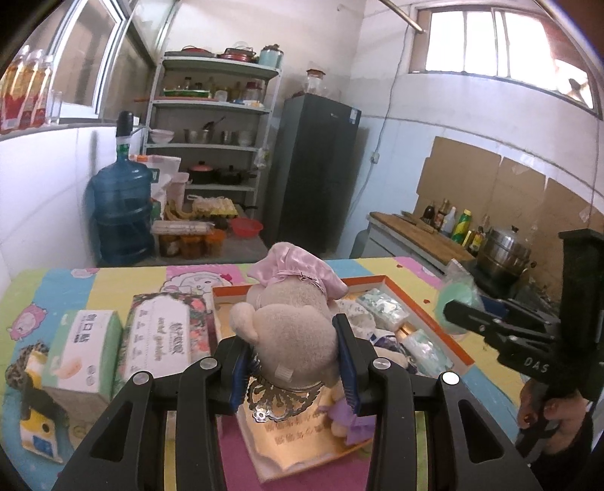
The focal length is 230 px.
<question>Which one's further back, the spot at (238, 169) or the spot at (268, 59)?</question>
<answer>spot at (238, 169)</answer>
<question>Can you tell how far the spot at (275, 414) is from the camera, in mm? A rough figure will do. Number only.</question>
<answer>88</answer>
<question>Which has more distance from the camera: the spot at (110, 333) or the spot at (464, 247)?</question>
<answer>spot at (464, 247)</answer>
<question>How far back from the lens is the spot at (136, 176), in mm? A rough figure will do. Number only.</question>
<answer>677</answer>
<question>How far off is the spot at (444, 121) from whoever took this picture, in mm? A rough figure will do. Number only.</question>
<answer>1224</answer>
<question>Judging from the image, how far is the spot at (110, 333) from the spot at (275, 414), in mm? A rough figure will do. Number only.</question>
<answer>156</answer>
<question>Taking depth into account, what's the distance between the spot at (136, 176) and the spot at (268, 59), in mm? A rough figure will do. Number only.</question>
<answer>1551</answer>
